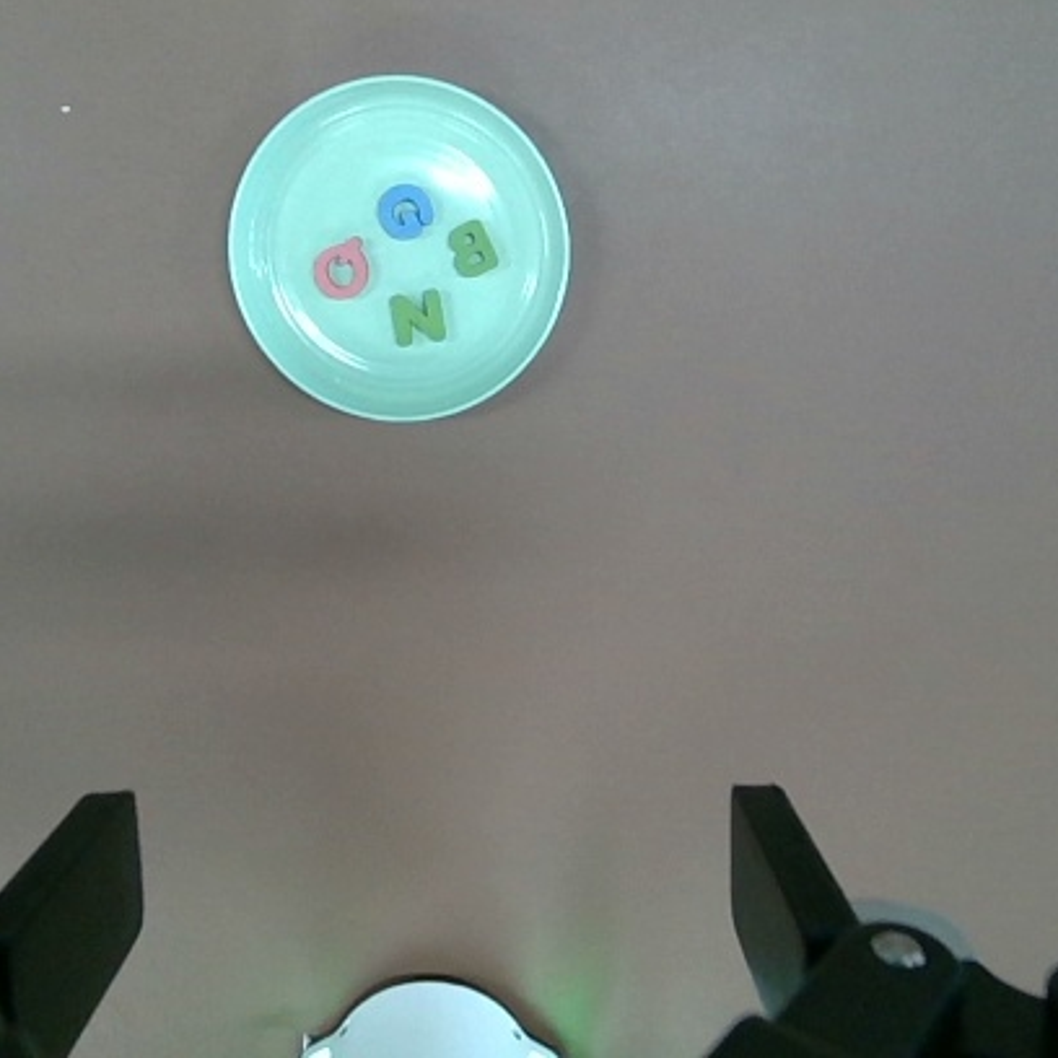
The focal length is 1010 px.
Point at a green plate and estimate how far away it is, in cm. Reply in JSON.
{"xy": [400, 234], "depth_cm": 59.8}
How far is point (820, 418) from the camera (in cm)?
62.4
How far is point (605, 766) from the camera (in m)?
0.677
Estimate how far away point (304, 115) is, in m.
0.567
